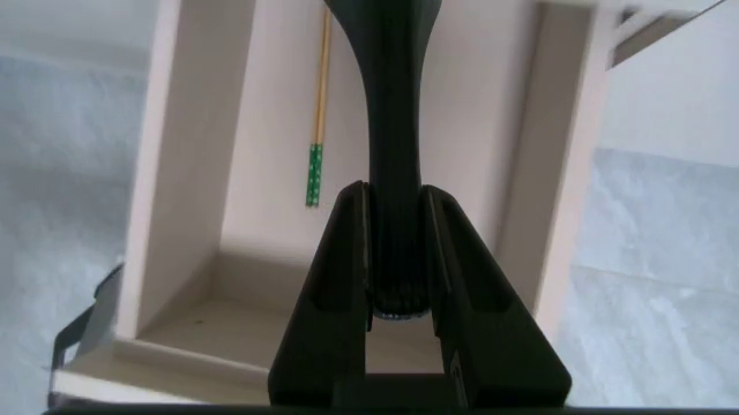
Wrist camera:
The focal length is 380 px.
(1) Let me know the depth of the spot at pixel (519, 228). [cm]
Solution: Close to 39.0 centimeters.
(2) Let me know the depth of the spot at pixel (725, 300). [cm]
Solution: Close to 75.8 centimeters.
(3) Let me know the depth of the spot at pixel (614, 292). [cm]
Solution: Close to 78.0 centimeters.
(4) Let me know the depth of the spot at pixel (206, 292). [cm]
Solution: Close to 43.2 centimeters.
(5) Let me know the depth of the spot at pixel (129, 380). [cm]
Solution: Close to 29.5 centimeters.
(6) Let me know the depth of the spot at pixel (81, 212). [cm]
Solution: Close to 90.4 centimeters.
